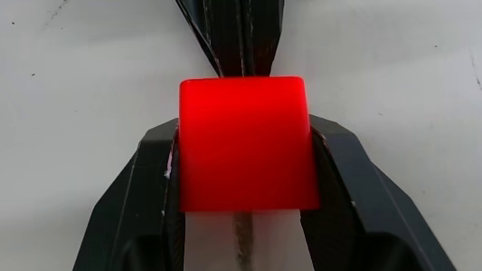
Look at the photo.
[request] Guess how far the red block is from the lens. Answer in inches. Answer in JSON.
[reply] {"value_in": 3.0}
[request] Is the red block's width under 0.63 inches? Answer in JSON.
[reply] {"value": false}
